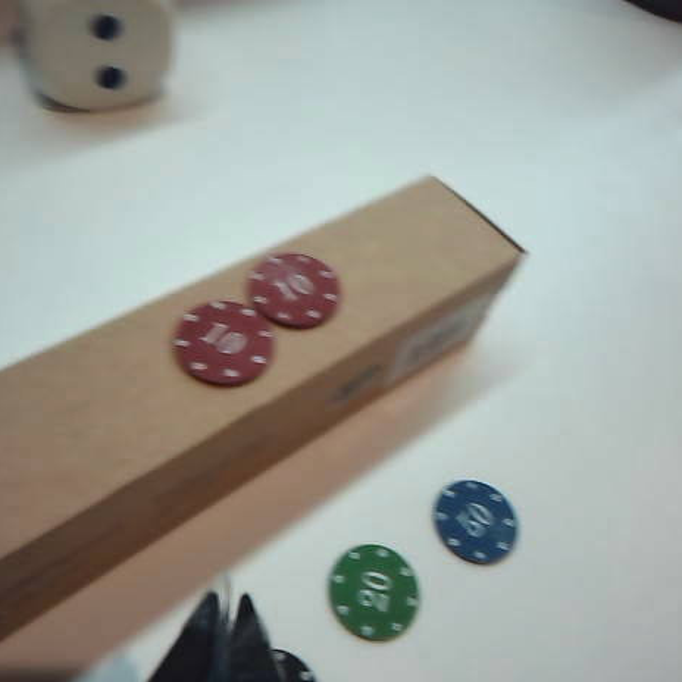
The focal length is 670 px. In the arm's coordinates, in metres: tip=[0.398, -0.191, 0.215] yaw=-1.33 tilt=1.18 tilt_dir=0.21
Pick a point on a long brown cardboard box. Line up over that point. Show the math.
Long brown cardboard box: pixel (59, 471)
Going straight down, the gripper lands: below the picture
Gap right in the picture: about -0.058 m
Gap up in the picture: about 0.076 m
Picture right, in the arm's axes = (cos(yaw), sin(yaw)) = (cos(-1.33), sin(-1.33)) = (0.238, -0.971)
Picture up, in the arm's axes = (-sin(yaw), cos(yaw)) = (0.971, 0.238)
Move = gap right * picture right + gap up * picture up = -0.058 * (0.238, -0.971) + 0.076 * (0.971, 0.238) = (0.060, 0.074) m
Goal = tip + move = (0.398, -0.191) + (0.060, 0.074) = (0.458, -0.117) m
Distance to move = sqrt(0.060^2 + 0.074^2) = 0.095 m
Lined up before the move (within 0.02 m)? 0.095 >= 0.02, so no
